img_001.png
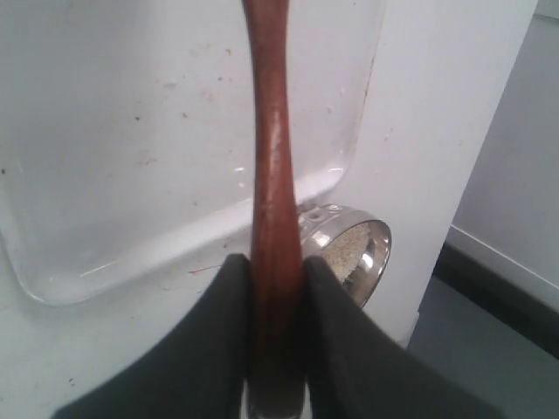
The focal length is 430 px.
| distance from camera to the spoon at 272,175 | 10.3 cm |
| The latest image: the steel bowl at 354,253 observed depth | 38.1 cm |
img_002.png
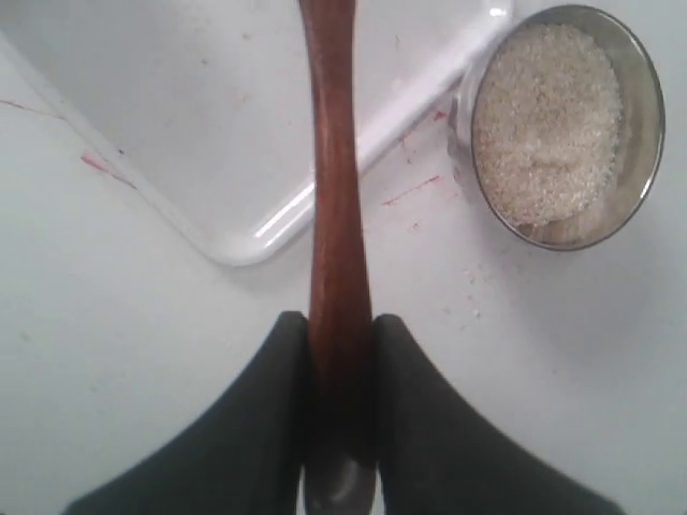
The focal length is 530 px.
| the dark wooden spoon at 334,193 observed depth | 10.3 cm |
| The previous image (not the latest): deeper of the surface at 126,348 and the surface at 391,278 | the surface at 391,278 |
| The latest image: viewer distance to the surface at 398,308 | 36.2 cm |
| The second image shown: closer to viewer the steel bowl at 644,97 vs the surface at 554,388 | the steel bowl at 644,97 |
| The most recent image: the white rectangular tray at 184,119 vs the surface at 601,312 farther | the surface at 601,312 |
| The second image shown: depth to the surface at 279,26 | 32.2 cm |
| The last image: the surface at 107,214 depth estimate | 29.4 cm |
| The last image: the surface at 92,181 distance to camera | 29.1 cm |
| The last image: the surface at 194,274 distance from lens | 31.3 cm |
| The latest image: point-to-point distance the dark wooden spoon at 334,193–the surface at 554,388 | 37.3 cm |
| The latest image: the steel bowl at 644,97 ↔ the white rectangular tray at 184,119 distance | 28.3 cm |
